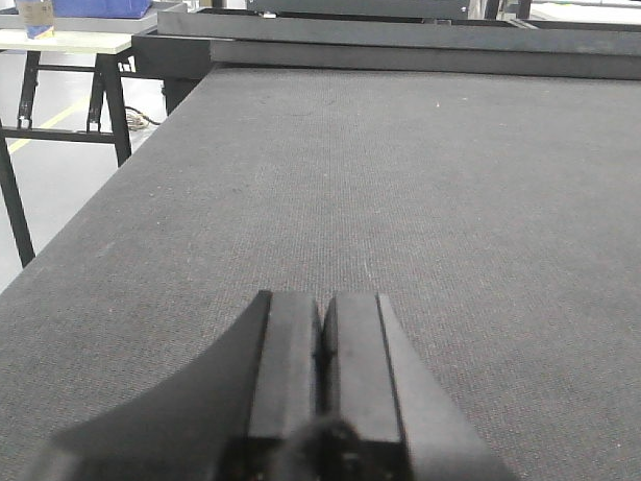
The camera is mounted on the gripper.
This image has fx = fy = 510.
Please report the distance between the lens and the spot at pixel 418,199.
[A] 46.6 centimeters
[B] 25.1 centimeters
[A]
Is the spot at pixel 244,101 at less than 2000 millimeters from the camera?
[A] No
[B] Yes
[B]
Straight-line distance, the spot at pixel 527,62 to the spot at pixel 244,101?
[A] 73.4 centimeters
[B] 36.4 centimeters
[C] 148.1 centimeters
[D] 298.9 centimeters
[A]
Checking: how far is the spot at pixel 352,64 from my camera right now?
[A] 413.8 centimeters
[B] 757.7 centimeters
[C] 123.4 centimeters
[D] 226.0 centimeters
[C]
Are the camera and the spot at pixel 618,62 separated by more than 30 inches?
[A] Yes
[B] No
[A]
